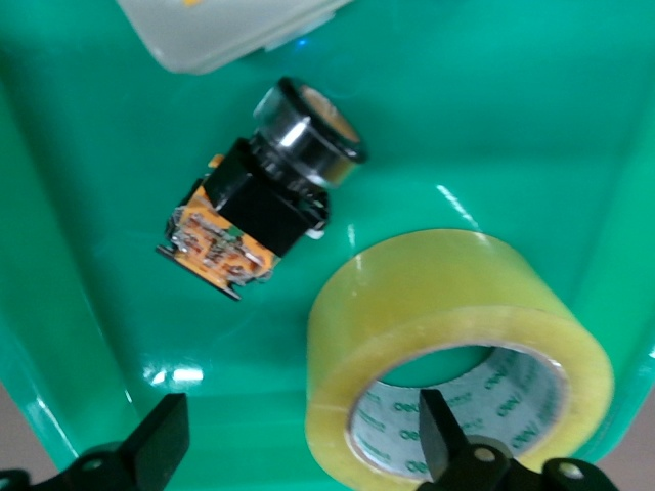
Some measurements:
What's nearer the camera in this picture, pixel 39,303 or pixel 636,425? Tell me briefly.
pixel 39,303

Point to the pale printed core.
512,396

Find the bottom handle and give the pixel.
I can't spot any bottom handle.

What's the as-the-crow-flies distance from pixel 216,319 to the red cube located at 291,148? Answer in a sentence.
I can't tell, because I don't see any red cube.

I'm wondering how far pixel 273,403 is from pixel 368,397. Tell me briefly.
Roughly 51mm.

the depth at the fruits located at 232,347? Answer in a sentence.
I can't tell, because I don't see any fruits.

